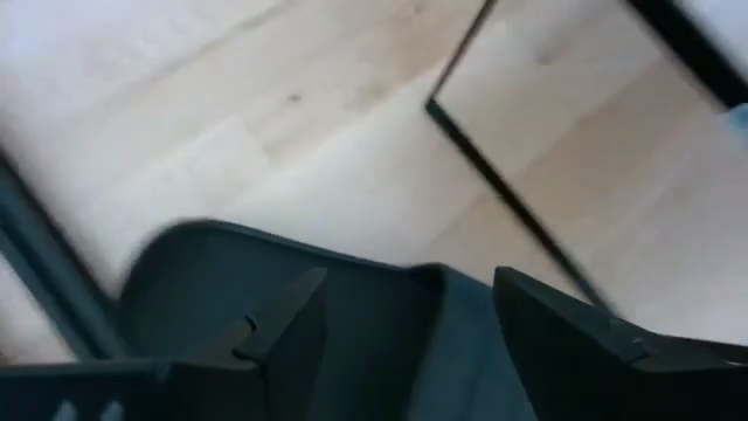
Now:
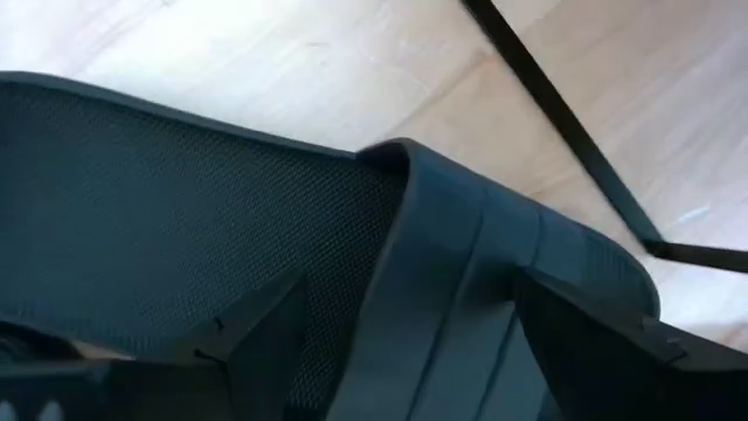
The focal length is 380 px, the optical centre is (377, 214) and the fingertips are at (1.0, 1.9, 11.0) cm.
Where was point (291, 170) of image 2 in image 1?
[365, 281]
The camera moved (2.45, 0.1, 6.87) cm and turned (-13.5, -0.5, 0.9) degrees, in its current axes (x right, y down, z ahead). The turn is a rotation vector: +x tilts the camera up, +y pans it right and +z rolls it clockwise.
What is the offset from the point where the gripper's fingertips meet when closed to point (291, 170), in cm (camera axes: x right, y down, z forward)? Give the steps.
Same point in image 1: (365, 281)
Lens distortion: small
With the camera's turn undone = (365, 281) rotated by (13.5, 0.5, -0.9) degrees = (369, 191)
Parallax in x = 369 - 291 = 78 px
Pixels from centre = 369 - 377 = -8 px
Depth = (focal length * move right - pixels from centre * move ahead) / parallax = (380 * 2.45 - (-8) * 6.87) / 78 = (931 - (-54.96)) / 78 = 985.96 / 78 = 12.6 cm
Right of the camera = (x - centre x) * depth / focal length = (291 - 377) * 12.6 / 380 = -2.9 cm
Down from the camera = (y - centre y) * depth / focal length = (170 - 214) * 12.6 / 380 = -1.5 cm
Offset = (right, down, depth) - fingertips = (-2.9, -1.5, 12.6) - (1.0, 1.9, 11.0) = (-3.9, -3.4, 1.6) cm
Between the fingers? no
